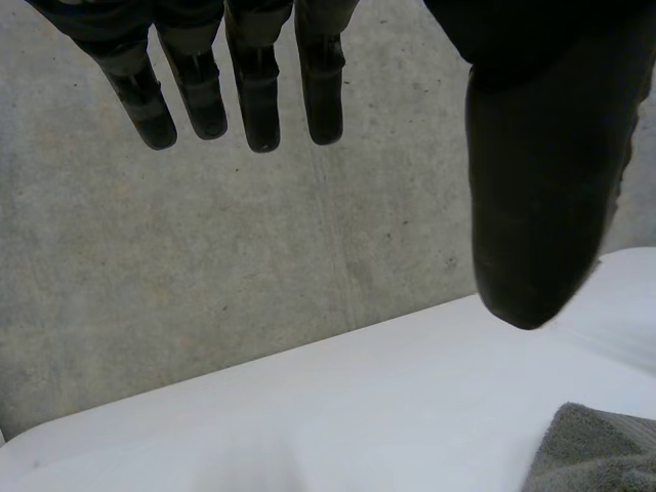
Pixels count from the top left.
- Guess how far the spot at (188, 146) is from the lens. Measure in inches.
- Roughly 24.8 inches.
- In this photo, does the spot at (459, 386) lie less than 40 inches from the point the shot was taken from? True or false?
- True.
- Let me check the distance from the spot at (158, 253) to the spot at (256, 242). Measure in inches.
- Roughly 6.1 inches.
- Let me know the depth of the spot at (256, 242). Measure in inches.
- Roughly 26.4 inches.
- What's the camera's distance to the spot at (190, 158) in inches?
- Roughly 24.9 inches.
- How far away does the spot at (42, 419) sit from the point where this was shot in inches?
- Roughly 24.3 inches.
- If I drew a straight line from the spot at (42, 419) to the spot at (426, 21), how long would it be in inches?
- Roughly 35.9 inches.
